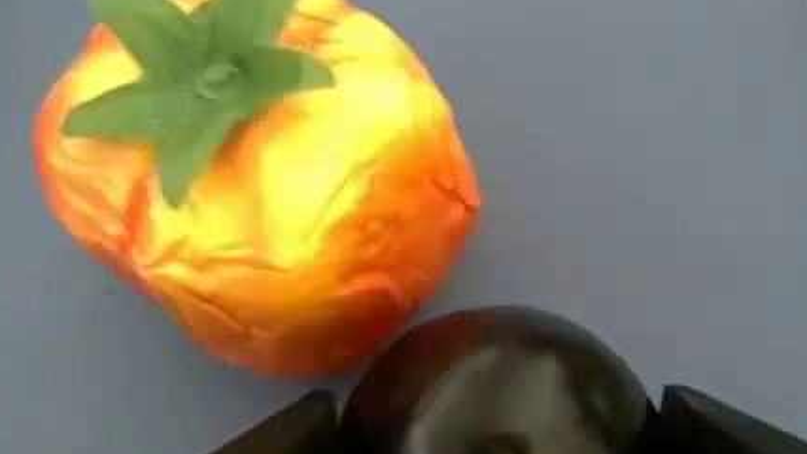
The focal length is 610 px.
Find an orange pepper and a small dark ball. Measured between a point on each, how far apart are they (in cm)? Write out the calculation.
Orange pepper: pixel (256, 190), depth ≈ 9.6 cm
Small dark ball: pixel (496, 443), depth ≈ 8.4 cm
Offset in the image plane ≈ 5.2 cm
Depth offset = 9.6 - 8.4 = 1.2 cm
Straight-line distance = √(offset in the image plane² + depth offset²) = √(5.2² + 1.2²) = 5.3 cm
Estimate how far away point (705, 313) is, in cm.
14.8
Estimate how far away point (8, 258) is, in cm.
15.0
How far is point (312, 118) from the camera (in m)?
0.099
